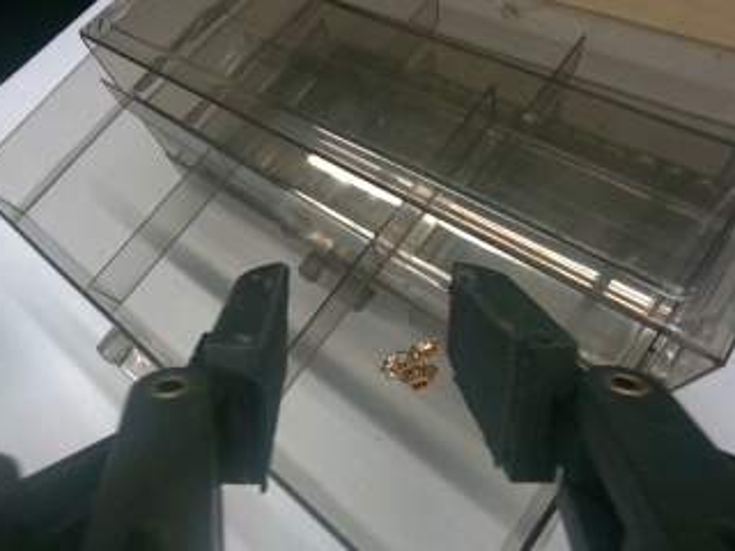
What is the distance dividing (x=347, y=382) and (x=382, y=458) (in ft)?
0.115

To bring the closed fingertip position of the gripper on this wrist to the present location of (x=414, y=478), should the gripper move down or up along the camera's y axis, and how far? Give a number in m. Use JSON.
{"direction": "down", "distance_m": 0.074}

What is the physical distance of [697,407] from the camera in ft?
0.644

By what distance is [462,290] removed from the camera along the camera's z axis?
0.094 m

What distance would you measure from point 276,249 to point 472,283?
6.95 inches

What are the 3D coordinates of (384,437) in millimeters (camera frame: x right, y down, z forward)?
(7, 67, 209)

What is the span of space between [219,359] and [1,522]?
31 mm

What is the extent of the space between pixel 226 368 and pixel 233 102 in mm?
116

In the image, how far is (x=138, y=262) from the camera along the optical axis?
171 mm

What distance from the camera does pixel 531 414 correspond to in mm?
75

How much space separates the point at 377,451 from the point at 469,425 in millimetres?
39

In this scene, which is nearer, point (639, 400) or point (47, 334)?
point (639, 400)

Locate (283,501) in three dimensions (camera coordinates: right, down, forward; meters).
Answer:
(-0.035, 0.093, 0.203)

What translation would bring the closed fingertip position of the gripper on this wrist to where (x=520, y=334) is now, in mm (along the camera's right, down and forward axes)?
(23, 2, -37)

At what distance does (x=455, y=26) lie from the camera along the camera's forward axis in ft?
0.739

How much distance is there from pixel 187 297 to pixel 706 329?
0.220 meters

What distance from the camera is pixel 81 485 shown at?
0.058 meters

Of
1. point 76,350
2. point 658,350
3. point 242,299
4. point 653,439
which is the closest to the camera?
point 653,439

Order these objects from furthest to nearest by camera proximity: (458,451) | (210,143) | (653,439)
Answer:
(458,451), (210,143), (653,439)

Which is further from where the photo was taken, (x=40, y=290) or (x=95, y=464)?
(x=40, y=290)

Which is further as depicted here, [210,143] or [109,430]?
[109,430]

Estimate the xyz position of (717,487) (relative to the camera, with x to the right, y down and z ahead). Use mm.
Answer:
(36, 22, 54)

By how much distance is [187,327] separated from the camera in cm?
24.6

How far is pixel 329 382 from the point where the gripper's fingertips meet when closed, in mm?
119

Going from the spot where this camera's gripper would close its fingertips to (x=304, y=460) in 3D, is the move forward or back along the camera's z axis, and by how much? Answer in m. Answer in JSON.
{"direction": "forward", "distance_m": 0.097}

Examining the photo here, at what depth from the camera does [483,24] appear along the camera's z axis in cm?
22.0

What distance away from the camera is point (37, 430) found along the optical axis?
233 millimetres
